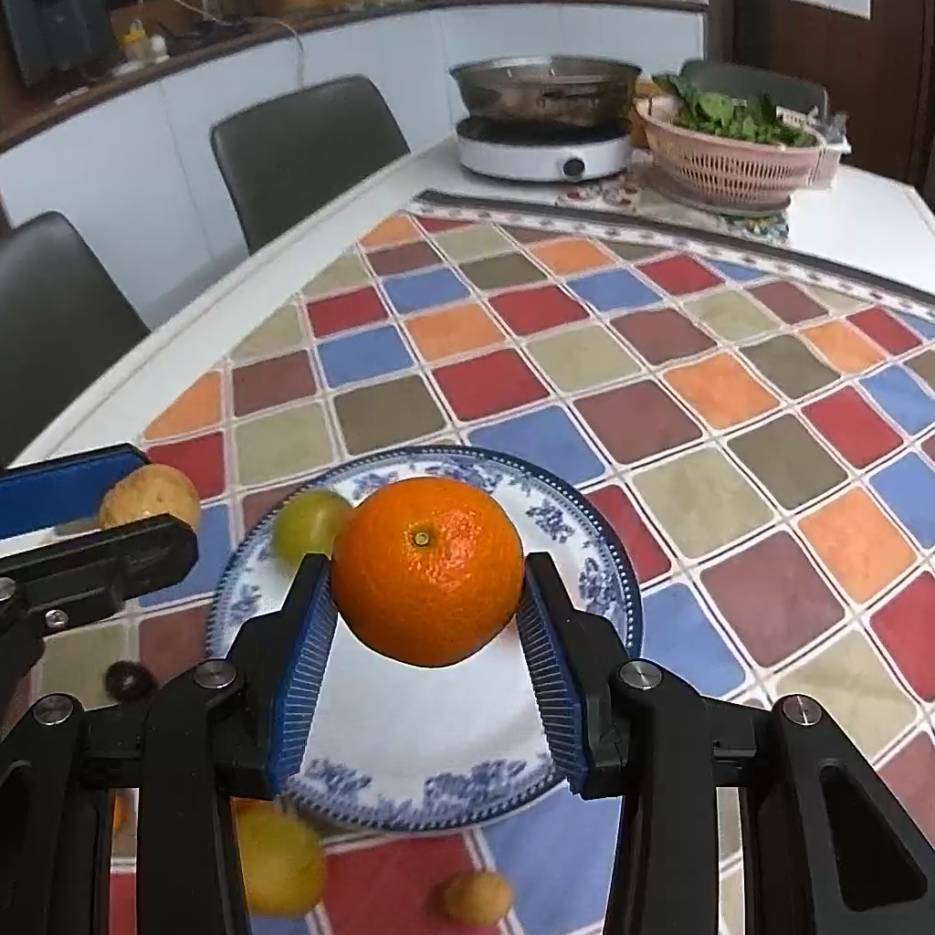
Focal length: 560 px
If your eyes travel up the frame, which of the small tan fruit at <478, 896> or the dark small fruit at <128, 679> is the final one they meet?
the dark small fruit
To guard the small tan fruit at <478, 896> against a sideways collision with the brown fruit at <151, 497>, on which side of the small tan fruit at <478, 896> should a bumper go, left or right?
left
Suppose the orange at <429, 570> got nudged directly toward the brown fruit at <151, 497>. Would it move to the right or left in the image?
left
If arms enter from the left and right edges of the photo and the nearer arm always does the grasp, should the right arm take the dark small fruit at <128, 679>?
no
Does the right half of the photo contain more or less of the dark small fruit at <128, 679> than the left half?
less
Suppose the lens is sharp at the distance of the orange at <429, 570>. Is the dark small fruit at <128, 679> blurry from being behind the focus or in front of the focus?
behind the focus
